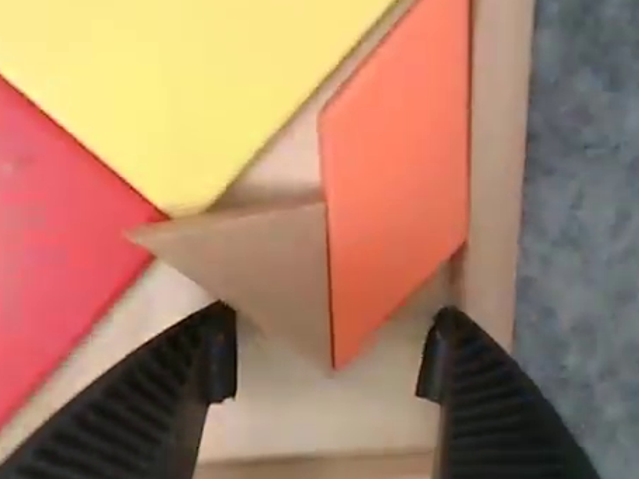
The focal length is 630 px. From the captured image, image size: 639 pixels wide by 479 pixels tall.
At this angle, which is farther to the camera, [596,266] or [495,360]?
[596,266]

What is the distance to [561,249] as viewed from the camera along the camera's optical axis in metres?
0.131

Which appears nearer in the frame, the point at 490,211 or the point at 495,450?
the point at 495,450

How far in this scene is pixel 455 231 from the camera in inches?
4.68

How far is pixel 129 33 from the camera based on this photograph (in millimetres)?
102

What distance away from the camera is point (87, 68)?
10.2 centimetres

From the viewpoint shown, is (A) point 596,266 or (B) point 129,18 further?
(A) point 596,266

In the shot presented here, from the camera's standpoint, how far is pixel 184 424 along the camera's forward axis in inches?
3.78

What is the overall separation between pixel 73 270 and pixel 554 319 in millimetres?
96

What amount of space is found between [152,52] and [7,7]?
2.3cm

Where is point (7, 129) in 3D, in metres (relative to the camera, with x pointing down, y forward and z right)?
(-0.018, 0.103, -0.052)

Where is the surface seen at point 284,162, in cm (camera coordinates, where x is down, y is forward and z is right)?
(-1.4, 11.4, -0.6)

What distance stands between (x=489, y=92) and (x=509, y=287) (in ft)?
0.124

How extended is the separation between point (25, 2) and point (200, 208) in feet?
0.143

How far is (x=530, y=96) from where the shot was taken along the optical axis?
0.402 ft

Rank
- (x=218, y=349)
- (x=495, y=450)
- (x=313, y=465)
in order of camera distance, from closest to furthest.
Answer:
(x=495, y=450) → (x=218, y=349) → (x=313, y=465)

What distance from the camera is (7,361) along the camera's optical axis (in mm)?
113

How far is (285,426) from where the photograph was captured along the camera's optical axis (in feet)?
0.429

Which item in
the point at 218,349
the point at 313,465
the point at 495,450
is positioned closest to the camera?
the point at 495,450

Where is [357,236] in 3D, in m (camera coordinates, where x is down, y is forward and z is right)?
(-0.001, 0.116, 0.007)

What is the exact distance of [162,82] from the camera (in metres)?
0.105

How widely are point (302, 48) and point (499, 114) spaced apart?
3.8 centimetres

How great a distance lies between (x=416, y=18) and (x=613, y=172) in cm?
5.2
